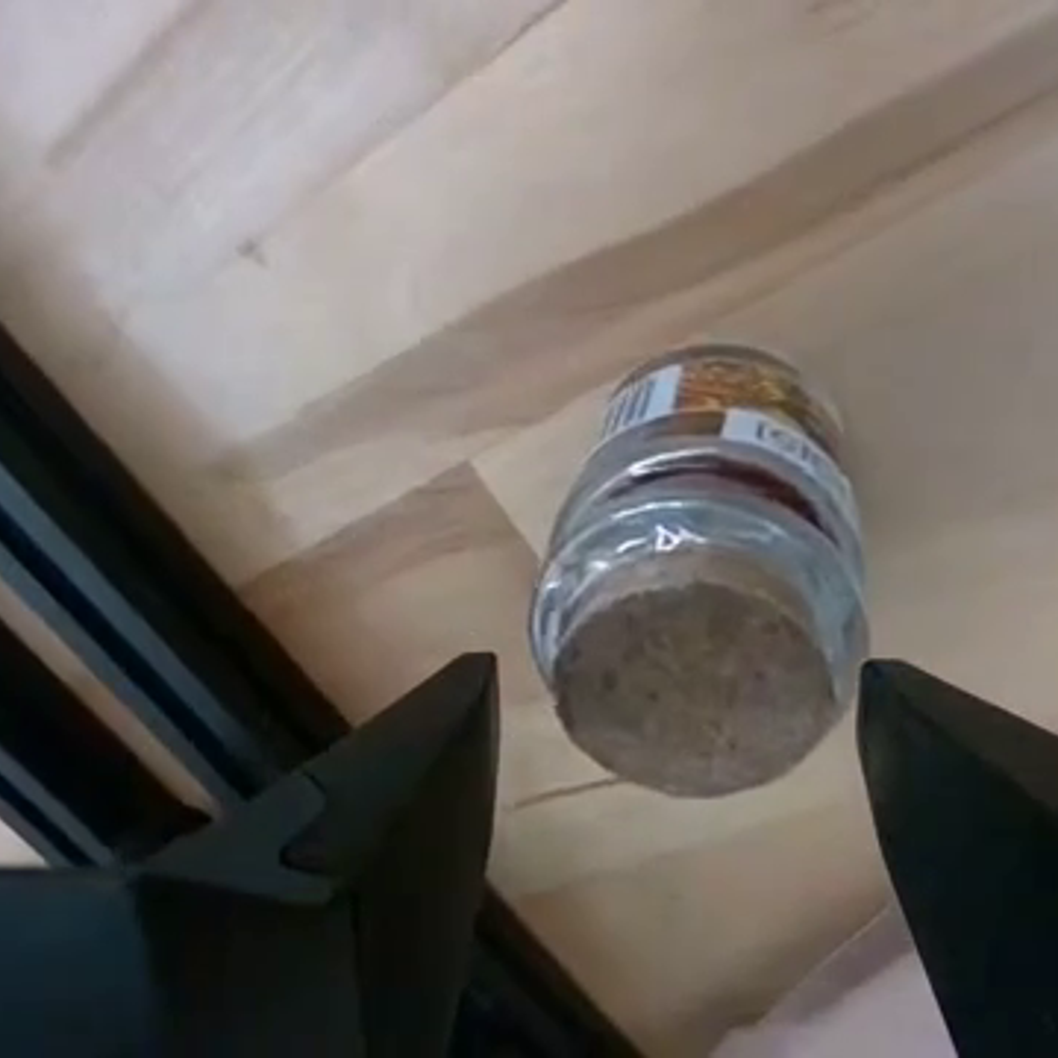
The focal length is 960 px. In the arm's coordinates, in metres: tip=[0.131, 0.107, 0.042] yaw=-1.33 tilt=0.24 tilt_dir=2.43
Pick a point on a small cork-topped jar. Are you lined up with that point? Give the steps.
Small cork-topped jar: pixel (695, 589)
Spot straight below the gripper: (658, 704)
Error right in the picture ≈ 0.003 m
Error up in the picture ≈ 0.018 m
Picture right, in the arm's axes = (cos(yaw), sin(yaw)) = (cos(-1.33), sin(-1.33)) = (0.238, -0.971)
Picture up, in the arm's axes = (-sin(yaw), cos(yaw)) = (0.971, 0.238)
Move = error right × picture right + error up × picture up = 0.003 × (0.238, -0.971) + 0.018 × (0.971, 0.238) = (0.018, 0.001) m
Goal = tip + move = (0.131, 0.107) + (0.018, 0.001) = (0.149, 0.108) m
Length of the move = √(0.018² + 0.001²) = 0.018 m
Lined up (within 0.02 m)? 0.018 < 0.02, so yes
